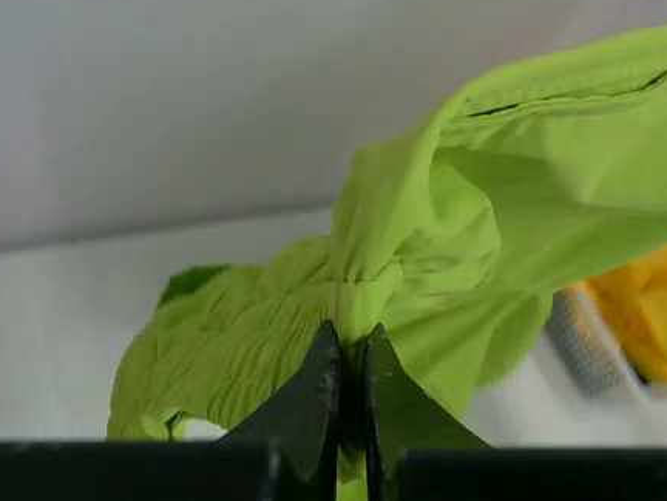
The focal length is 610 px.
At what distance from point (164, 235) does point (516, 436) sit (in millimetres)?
473

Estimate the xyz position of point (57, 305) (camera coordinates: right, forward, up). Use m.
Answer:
(-0.270, 0.596, -0.054)

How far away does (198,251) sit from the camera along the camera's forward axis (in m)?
0.676

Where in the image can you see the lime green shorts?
(556,175)

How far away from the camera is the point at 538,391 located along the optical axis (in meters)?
0.749

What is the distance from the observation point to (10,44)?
1.440 ft

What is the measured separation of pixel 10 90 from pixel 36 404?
273mm

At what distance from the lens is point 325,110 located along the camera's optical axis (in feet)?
2.071

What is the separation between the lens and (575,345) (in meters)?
0.758

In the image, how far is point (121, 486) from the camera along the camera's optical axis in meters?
0.033

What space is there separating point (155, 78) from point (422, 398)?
483 mm

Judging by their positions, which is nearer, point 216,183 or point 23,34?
point 23,34

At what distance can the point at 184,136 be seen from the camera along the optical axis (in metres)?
0.597

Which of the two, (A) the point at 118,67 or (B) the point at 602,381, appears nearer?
(A) the point at 118,67

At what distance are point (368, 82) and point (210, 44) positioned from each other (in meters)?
0.178

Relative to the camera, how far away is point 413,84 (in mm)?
642

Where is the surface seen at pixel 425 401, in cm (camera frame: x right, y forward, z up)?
(1.4, 9.1, -2.3)
